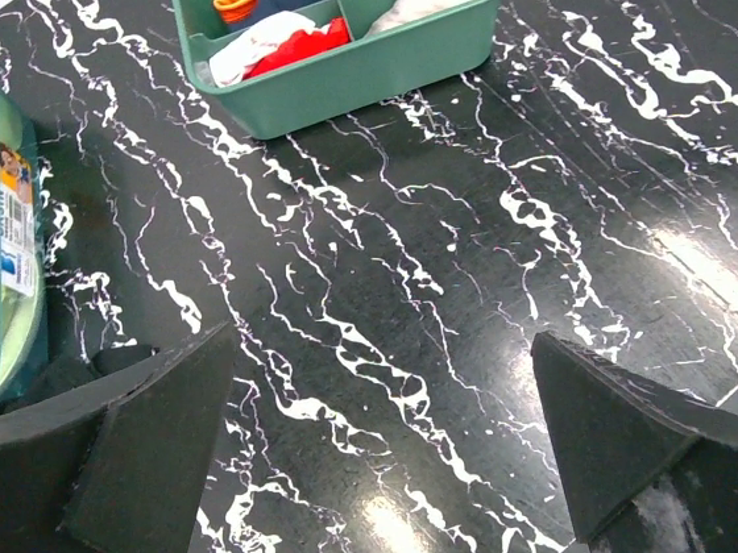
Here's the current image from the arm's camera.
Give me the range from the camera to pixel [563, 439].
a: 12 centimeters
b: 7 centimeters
a
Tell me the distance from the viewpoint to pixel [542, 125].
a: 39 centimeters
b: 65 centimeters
a
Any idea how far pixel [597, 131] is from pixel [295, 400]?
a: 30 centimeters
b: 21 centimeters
a
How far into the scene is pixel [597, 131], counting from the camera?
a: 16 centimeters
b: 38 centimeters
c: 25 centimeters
b
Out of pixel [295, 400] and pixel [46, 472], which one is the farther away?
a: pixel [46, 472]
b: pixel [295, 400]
b
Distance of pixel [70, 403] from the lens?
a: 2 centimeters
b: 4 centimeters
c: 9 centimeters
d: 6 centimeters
c
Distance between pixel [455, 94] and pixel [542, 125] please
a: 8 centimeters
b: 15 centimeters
a
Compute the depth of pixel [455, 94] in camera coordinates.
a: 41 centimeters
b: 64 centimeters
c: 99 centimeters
a
